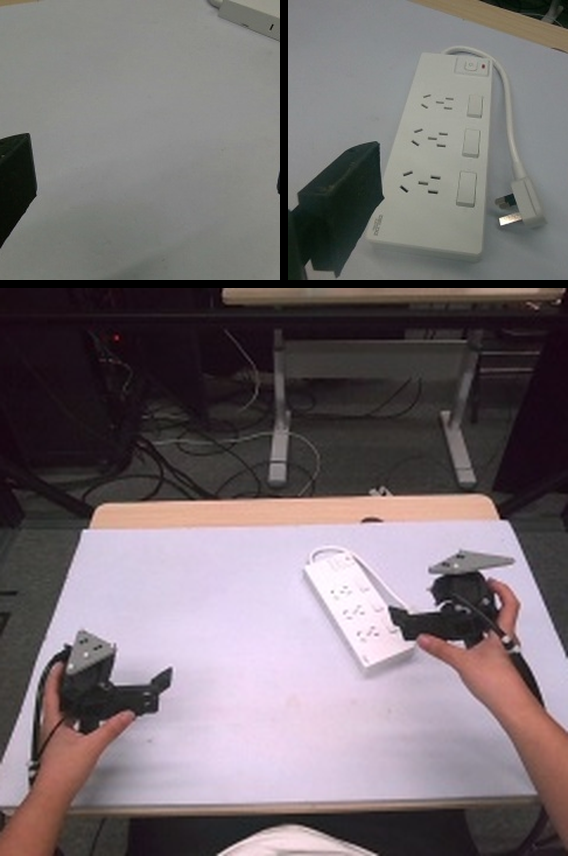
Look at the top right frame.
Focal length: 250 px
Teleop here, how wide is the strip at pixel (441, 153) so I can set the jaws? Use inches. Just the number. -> 3.3
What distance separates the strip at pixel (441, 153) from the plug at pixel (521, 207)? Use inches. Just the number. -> 3.1
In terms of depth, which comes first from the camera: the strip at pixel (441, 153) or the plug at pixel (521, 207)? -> plug
